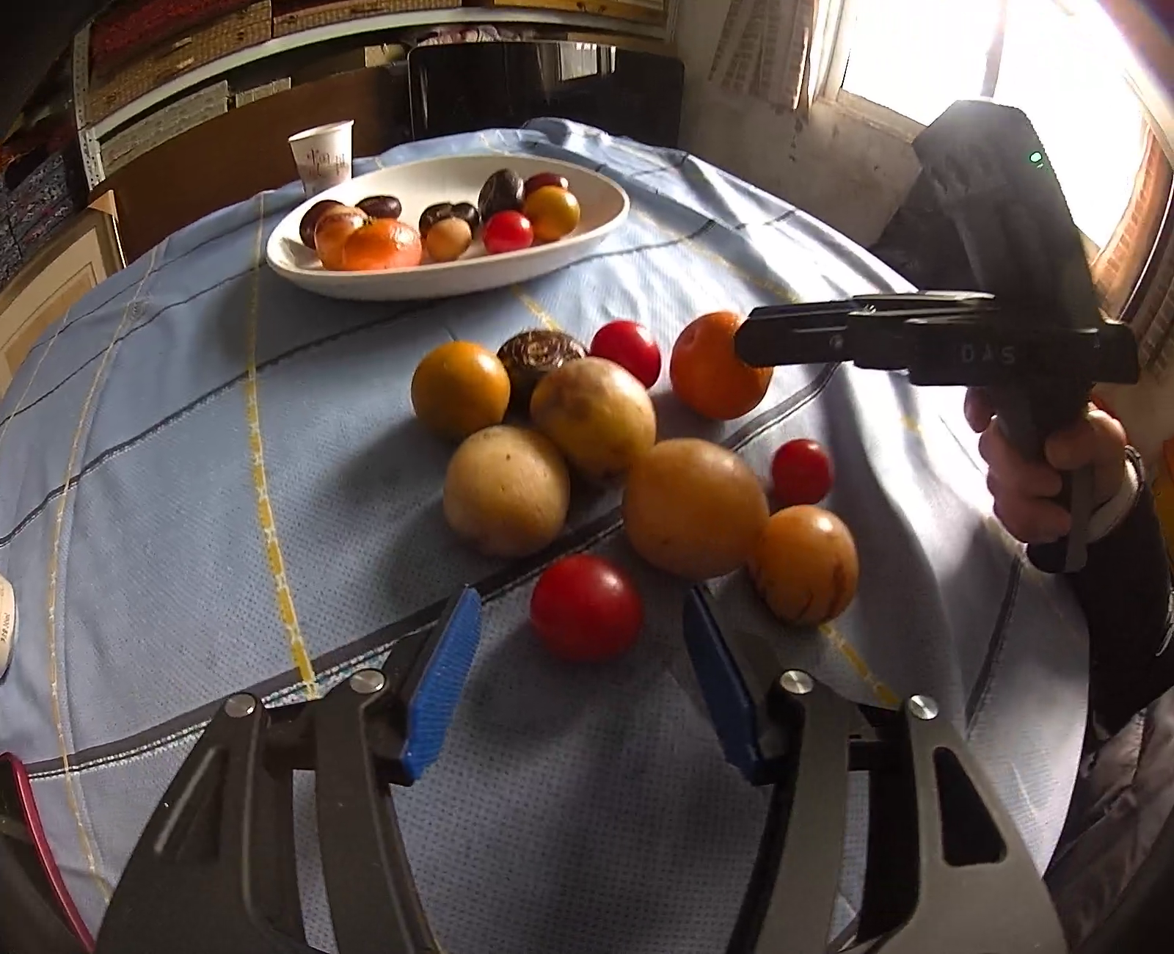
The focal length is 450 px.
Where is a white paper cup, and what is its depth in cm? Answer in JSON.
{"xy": [320, 150], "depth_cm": 30.3}
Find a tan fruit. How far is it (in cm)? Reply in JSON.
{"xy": [695, 505], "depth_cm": 12.6}
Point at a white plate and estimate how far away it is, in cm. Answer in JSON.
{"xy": [422, 183], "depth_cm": 32.4}
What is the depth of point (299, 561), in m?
0.136
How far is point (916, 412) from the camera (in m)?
0.215
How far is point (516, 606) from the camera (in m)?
0.137
